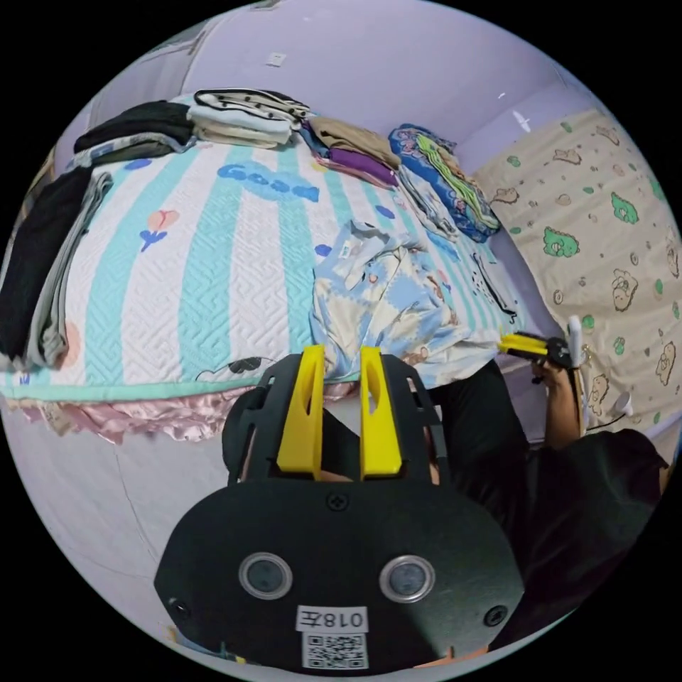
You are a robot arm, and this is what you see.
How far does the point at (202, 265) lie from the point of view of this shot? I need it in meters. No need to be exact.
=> 0.24 m
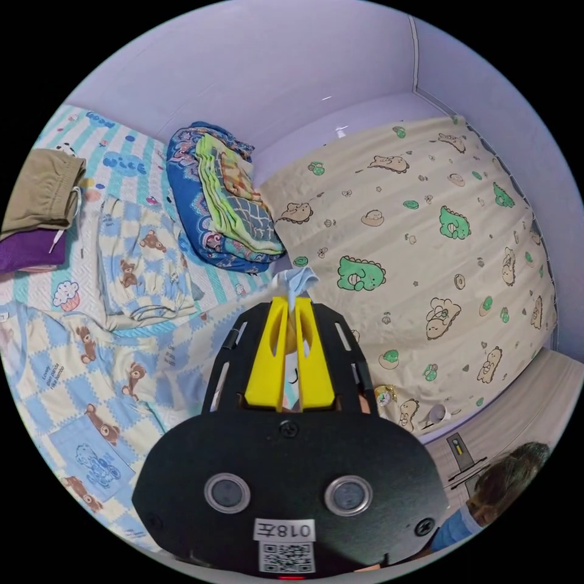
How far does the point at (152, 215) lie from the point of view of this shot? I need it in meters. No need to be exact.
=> 0.46 m
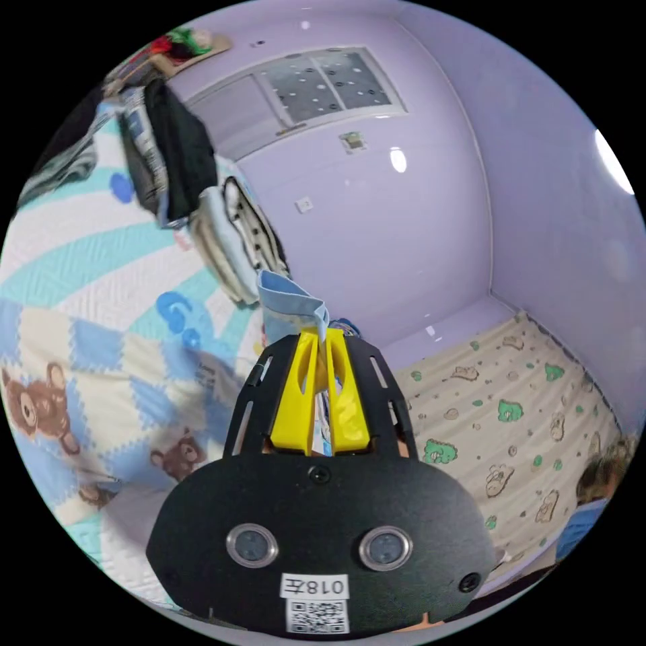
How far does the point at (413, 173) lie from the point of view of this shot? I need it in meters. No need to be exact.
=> 1.30 m
